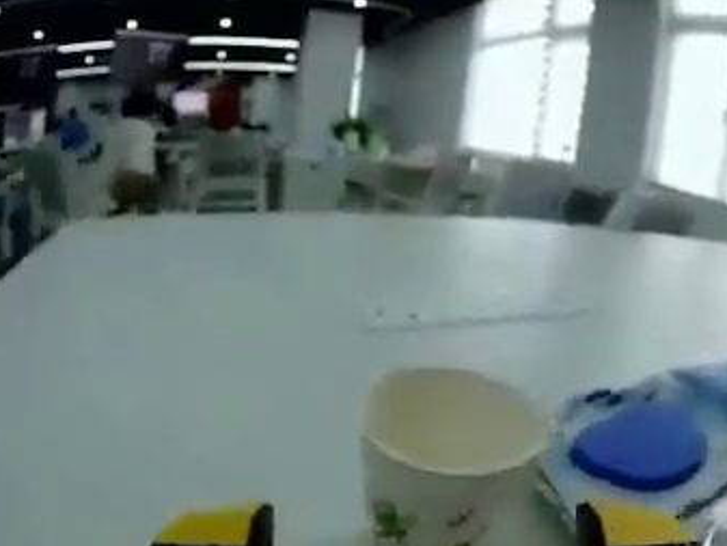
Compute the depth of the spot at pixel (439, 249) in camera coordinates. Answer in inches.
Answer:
Somewhere near 29.6 inches.
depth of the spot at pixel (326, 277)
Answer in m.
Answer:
The camera is 0.564 meters from the spot at pixel (326, 277).
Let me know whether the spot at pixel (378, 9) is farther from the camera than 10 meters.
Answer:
No
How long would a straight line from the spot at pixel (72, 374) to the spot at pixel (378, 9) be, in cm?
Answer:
Estimated: 651.4 centimeters.
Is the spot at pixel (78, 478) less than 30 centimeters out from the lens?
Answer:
Yes
